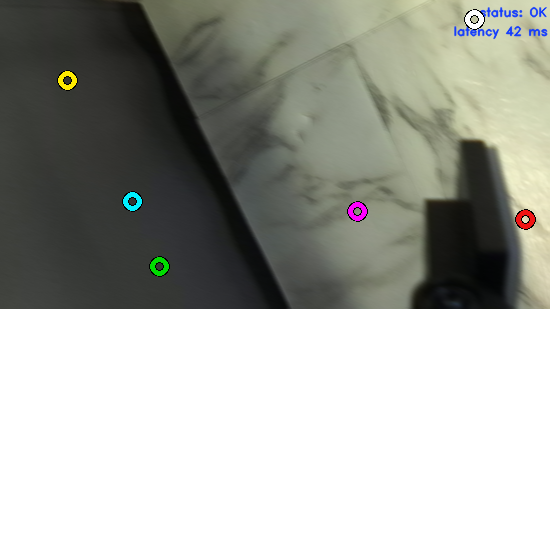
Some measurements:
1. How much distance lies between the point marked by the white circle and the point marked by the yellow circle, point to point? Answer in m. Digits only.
0.314
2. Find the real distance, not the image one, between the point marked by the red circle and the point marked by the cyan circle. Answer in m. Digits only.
0.309
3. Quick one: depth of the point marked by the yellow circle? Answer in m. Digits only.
0.569
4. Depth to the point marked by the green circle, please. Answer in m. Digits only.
0.554
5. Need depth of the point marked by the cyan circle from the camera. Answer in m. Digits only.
0.565
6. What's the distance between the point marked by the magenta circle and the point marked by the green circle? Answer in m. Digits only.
0.164
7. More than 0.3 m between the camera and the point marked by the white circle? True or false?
true
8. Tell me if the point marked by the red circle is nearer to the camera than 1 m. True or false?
true
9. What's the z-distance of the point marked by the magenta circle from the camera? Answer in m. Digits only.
0.589
